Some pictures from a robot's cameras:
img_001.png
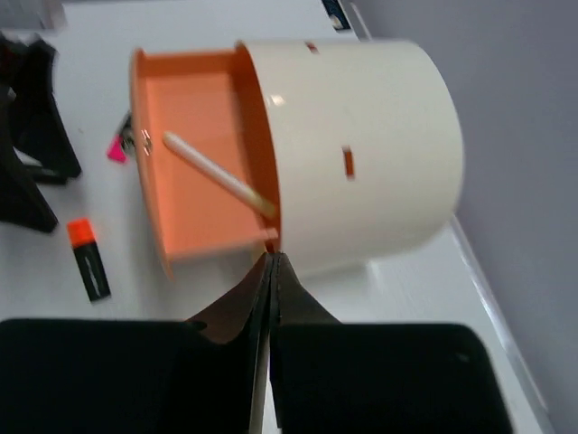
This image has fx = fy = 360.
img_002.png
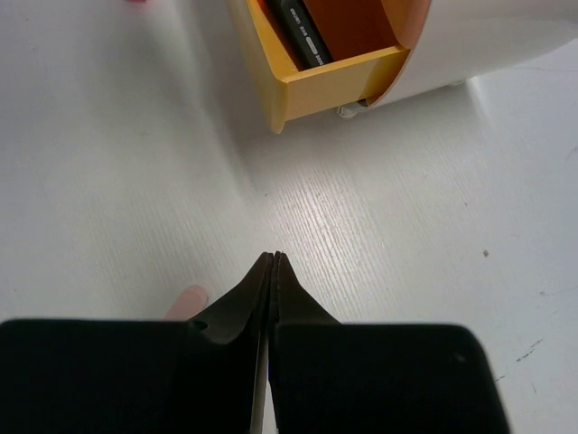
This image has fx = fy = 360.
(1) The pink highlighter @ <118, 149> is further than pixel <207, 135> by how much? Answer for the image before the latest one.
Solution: 16.4cm
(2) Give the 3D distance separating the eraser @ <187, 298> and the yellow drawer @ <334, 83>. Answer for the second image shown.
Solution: 20.9cm
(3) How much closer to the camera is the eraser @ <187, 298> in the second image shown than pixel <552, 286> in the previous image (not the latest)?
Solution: 12.5cm
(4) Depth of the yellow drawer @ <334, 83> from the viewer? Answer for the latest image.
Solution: 21.6cm
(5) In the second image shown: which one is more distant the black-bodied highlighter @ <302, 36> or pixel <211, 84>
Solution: pixel <211, 84>
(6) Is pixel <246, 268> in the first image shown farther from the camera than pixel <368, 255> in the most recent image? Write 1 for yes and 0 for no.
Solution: 1
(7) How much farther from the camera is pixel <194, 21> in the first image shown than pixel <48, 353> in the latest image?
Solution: 57.5cm
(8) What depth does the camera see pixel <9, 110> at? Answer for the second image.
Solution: 35.0cm
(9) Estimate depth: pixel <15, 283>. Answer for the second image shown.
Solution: 33.2cm
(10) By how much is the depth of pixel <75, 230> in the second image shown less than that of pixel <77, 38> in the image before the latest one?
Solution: 21.2cm
